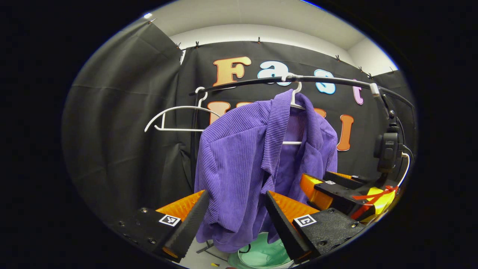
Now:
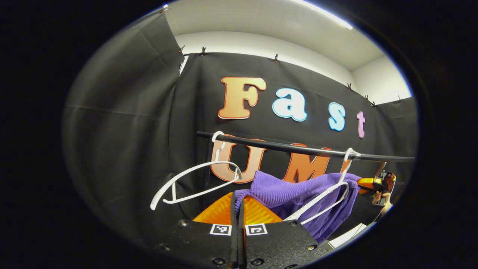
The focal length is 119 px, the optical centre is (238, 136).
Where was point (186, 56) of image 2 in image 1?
[183, 50]
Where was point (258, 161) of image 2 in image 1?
hidden
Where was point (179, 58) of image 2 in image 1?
[178, 52]
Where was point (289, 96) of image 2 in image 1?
[272, 67]
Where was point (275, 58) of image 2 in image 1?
[258, 40]
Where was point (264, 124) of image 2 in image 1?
[252, 90]
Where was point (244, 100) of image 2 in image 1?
[233, 74]
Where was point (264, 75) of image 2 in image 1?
[249, 54]
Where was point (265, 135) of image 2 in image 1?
[252, 98]
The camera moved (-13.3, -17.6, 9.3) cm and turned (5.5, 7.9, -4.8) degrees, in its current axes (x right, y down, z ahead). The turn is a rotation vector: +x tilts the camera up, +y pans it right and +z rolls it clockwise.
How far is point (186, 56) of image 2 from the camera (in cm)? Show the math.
In image 1: (183, 50)
Lens distortion: too large to triangulate
Depth by eye ≈ 72.0 cm
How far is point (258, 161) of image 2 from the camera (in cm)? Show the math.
In image 1: hidden, so can't triangulate
Depth by eye ≈ 62.4 cm
